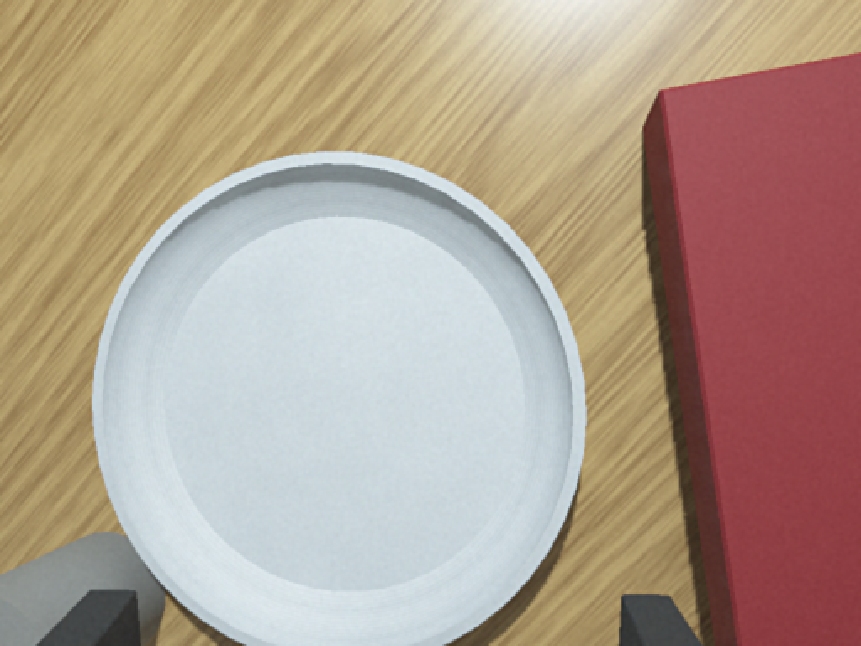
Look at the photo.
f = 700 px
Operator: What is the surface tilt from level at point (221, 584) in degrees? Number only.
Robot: 39
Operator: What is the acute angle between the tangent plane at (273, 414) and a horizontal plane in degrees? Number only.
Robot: 0
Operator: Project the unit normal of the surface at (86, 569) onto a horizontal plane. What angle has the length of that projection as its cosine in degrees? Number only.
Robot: 0
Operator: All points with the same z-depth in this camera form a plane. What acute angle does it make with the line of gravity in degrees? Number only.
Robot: 80
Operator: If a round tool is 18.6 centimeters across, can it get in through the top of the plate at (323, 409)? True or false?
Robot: False
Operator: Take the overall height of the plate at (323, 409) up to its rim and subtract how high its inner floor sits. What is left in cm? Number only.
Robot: 1.1
